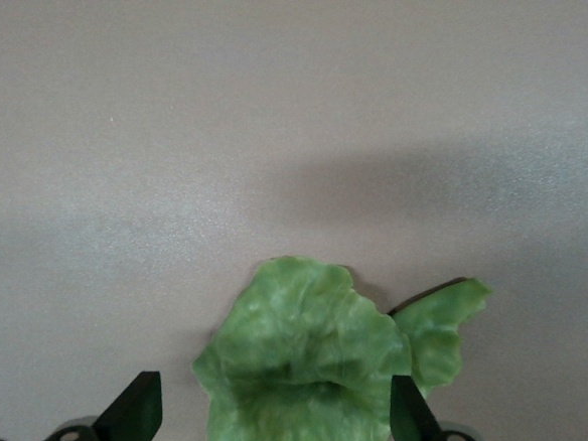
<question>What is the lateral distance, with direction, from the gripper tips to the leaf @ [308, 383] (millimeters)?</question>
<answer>14 millimeters right</answer>
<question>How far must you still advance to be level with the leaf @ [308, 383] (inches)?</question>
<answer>0.4 inches</answer>
